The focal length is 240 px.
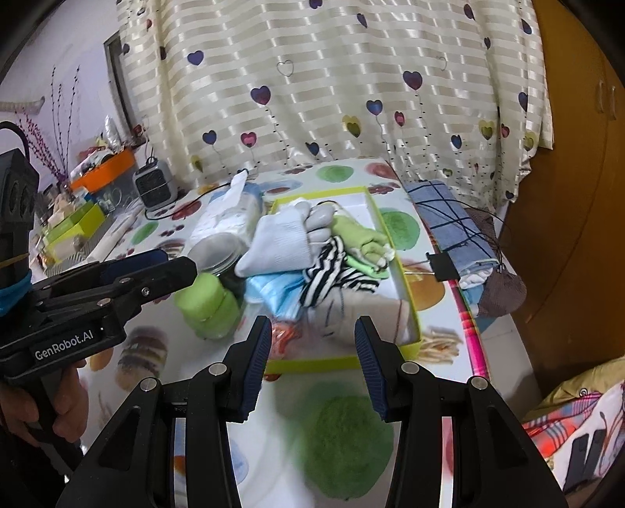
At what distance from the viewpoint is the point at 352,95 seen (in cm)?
54.8

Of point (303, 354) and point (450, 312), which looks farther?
point (450, 312)

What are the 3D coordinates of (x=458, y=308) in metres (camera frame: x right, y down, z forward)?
(0.155, 0.049, 0.215)

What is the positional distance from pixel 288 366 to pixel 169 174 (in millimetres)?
617

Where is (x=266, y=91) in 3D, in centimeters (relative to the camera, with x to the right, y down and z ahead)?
(-13.1, -50.4, 57.3)

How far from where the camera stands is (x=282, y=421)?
16.8cm

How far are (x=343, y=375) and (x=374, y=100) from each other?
0.653 m

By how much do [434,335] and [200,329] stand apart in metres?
0.228

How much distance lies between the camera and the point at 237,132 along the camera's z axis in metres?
0.625

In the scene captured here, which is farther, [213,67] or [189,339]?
[213,67]

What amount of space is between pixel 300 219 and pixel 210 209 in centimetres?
19.6

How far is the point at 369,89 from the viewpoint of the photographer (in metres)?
0.518

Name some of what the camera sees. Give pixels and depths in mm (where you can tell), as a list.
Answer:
- green jar (207, 308): 206 mm
- green sock (359, 238): 222 mm
- beige sock (371, 312)
- blue cloth (270, 289): 206 mm
- yellow-green rimmed box (412, 315): 187 mm
- white-grey sock (281, 246): 186 mm

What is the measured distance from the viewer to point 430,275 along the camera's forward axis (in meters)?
0.256

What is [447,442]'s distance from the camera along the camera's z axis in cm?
12.5

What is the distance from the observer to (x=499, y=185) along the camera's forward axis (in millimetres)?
661

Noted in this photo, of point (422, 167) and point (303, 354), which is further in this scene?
point (422, 167)

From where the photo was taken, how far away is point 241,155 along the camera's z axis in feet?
2.181
